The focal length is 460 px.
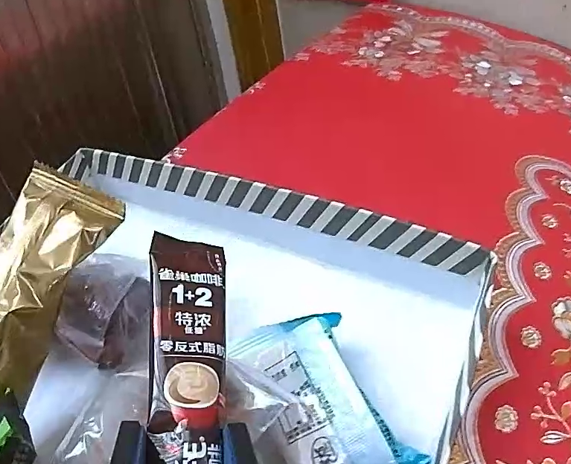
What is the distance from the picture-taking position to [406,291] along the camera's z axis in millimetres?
202

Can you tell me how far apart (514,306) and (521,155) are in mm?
137

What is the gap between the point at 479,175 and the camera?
0.27 meters

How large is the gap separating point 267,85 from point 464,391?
0.30 metres

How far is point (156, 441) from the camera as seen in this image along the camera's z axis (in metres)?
0.11

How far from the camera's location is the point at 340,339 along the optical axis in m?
0.19

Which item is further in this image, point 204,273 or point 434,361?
point 434,361

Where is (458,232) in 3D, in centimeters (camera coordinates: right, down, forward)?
(9.5, -0.3, 23.9)

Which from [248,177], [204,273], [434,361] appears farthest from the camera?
[248,177]

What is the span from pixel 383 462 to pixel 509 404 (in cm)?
7.4

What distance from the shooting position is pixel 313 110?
0.34 meters

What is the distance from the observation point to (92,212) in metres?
0.17

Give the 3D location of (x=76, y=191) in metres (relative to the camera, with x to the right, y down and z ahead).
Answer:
(-0.081, -0.018, 0.167)

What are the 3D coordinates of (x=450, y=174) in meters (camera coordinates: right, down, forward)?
(0.104, -0.039, 0.276)

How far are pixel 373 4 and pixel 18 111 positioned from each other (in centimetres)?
44.1

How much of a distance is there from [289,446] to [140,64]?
511 millimetres

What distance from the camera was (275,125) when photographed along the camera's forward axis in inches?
12.64

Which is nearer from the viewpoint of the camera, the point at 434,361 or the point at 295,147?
the point at 434,361

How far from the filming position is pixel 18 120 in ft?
1.31

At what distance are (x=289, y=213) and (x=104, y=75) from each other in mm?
384

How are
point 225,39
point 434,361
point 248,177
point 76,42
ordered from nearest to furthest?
point 434,361, point 248,177, point 76,42, point 225,39

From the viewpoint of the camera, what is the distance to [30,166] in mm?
427

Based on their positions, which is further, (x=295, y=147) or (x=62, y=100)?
(x=62, y=100)
